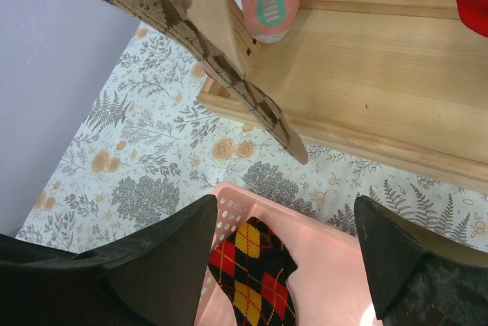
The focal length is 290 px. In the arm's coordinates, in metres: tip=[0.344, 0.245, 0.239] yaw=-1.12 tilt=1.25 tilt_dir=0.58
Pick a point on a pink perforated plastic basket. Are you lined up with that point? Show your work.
Pink perforated plastic basket: pixel (327, 283)
Going straight down, the gripper lands at: (343, 236)
Gap right in the picture ≈ -0.039 m
Gap up in the picture ≈ -0.044 m
Picture right, in the arm's axes = (cos(yaw), sin(yaw)) = (cos(-1.12), sin(-1.12)) = (0.436, -0.900)
Picture up, in the arm's axes = (-sin(yaw), cos(yaw)) = (0.900, 0.436)
Move = gap right * picture right + gap up * picture up = -0.039 * (0.436, -0.900) + (-0.044) * (0.900, 0.436) = (-0.057, 0.016) m
Target = tip + move = (0.344, 0.245) + (-0.057, 0.016) = (0.287, 0.261) m
Distance to move = sqrt((-0.057)^2 + 0.016^2) = 0.059 m
Lined up (within 0.02 m)? 0.059 >= 0.02, so no
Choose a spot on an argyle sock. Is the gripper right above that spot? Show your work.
Argyle sock: pixel (251, 261)
Going straight down, the gripper lands at: (343, 236)
Gap right in the picture ≈ -0.124 m
Gap up in the picture ≈ -0.019 m
Picture right, in the arm's axes = (cos(yaw), sin(yaw)) = (cos(-1.12), sin(-1.12)) = (0.436, -0.900)
Picture up, in the arm's axes = (-sin(yaw), cos(yaw)) = (0.900, 0.436)
Move = gap right * picture right + gap up * picture up = -0.124 * (0.436, -0.900) + (-0.019) * (0.900, 0.436) = (-0.071, 0.103) m
Target = tip + move = (0.344, 0.245) + (-0.071, 0.103) = (0.273, 0.348) m
Distance to move = sqrt((-0.071)^2 + 0.103^2) = 0.125 m
Lined up (within 0.02 m)? 0.125 >= 0.02, so no
